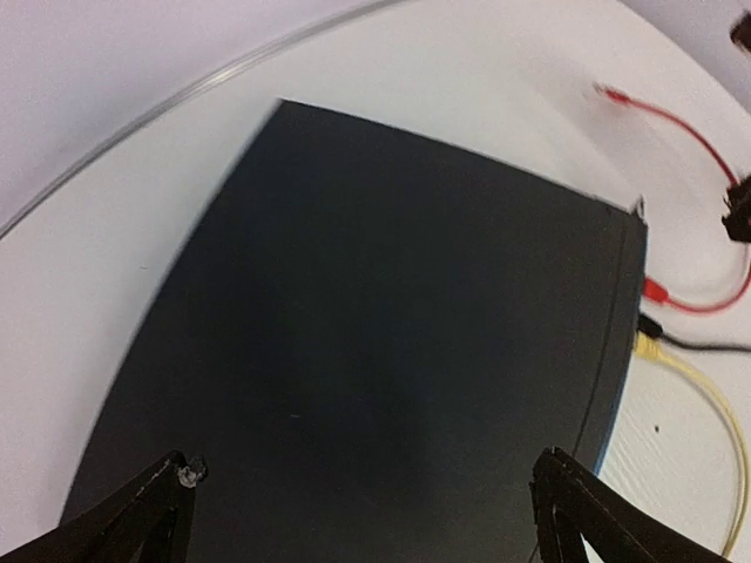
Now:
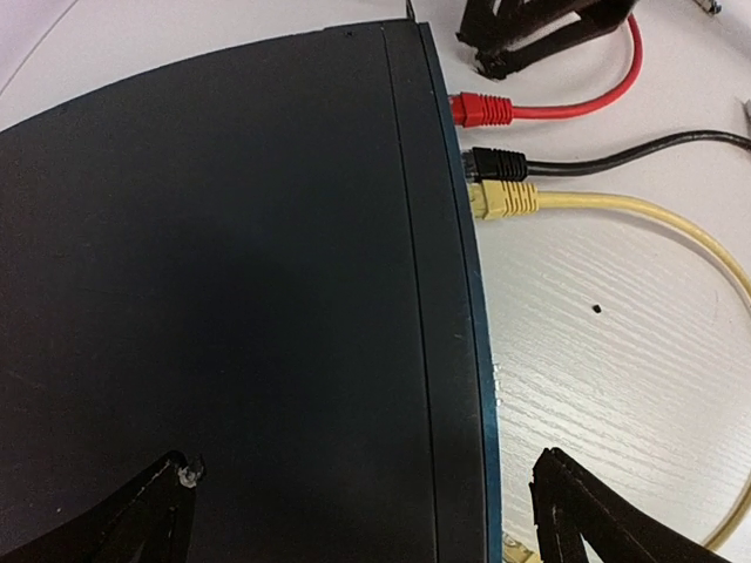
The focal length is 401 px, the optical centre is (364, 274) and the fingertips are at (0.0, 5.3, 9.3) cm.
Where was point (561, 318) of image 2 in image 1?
[638, 426]
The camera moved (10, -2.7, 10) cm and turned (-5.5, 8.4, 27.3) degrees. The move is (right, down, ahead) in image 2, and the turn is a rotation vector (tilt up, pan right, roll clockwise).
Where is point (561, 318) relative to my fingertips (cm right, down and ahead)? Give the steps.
In image 1: (638, 426)
Lens distortion: noticeable, but triangulation still works here
Corrected for the turn = (638, 426) rotated by (5.5, -8.4, -27.3) degrees = (583, 260)
Parallax in y = 260 - 318 = -58 px
Pixels from centre = 260 - 274 = -14 px
Depth = (focal length × move down - pixels from centre × move ahead) / parallax = (401 × (-2.7) - (-14) × 10) / (-58) = (-1082.7 - (-140)) / (-58) = -942.7 / (-58) = 16.3 cm
Right of the camera ≈ 8.8 cm
Down from the camera ≈ 2.0 cm
Offset = (right, down, depth) - fingertips = (8.8, 2.0, 16.3) - (0.0, 5.3, 9.3) = (8.8, -3.3, 7.0) cm
If I closed now, would that point be between the fingertips? no
